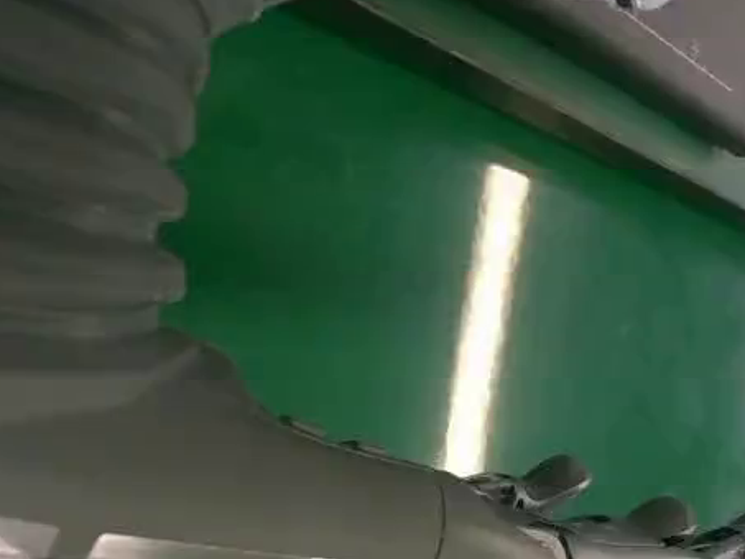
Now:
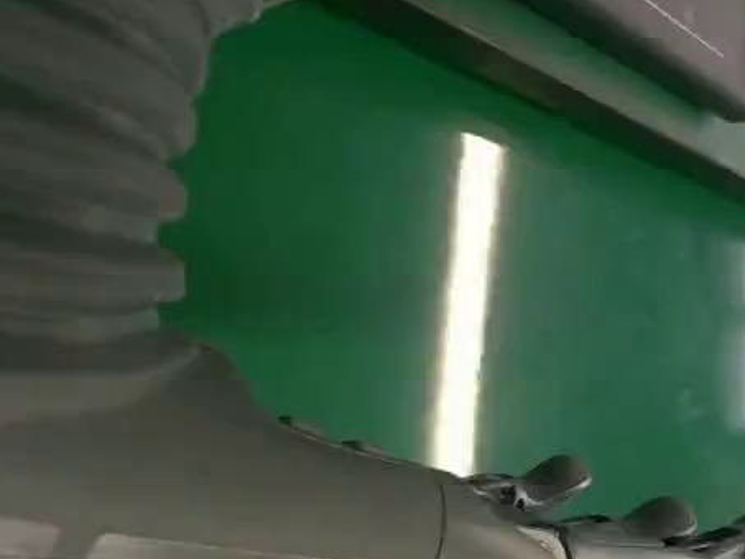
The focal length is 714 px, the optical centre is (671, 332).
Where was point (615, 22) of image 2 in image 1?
[630, 60]
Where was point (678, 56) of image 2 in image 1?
[692, 94]
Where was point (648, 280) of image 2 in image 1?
[656, 308]
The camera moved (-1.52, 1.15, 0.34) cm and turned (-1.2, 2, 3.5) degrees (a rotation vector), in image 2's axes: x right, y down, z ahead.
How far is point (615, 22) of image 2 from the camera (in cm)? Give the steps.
In image 1: (630, 60)
Lens distortion: small
With the camera's turn undone = (630, 60) rotated by (1.2, -2, -3.5) degrees = (587, 46)
Parallax in x = 587 - 615 = -28 px
Pixels from centre = 587 - 671 = -84 px
Depth = (focal length * move right - pixels from centre * move ahead) / parallax = (714 * (-1.52) - (-84) * 0.34) / (-28) = (-1085.28 - (-28.56)) / (-28) = -1056.72 / (-28) = 37.7 cm
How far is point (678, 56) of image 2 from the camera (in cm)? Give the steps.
In image 1: (692, 94)
Lens distortion: small
With the camera's turn undone = (692, 94) rotated by (1.2, -2, -3.5) degrees = (652, 77)
Parallax in x = 652 - 678 = -26 px
Pixels from centre = 652 - 671 = -19 px
Depth = (focal length * move right - pixels from centre * move ahead) / parallax = (714 * (-1.52) - (-19) * 0.34) / (-26) = (-1085.28 - (-6.46)) / (-26) = -1078.82 / (-26) = 41.5 cm
